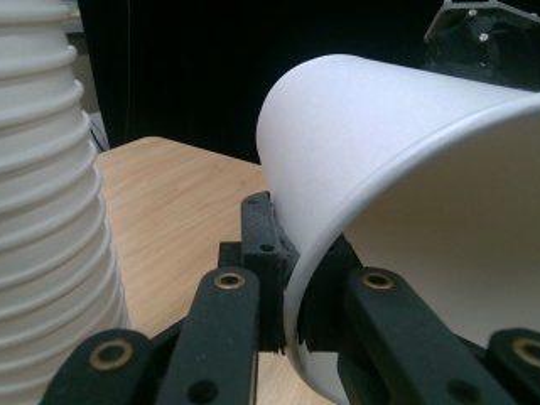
Estimate the distance between the camera and the point at (186, 382). Answer in inches. -> 2.0 in
What is the depth value of the point at (139, 93) in inches? -> 54.8 in
How much distance separates the camera from the point at (31, 275) in inches? -> 5.1 in
How far off is the point at (367, 76) from the point at (139, 93) in inches? -> 57.0 in
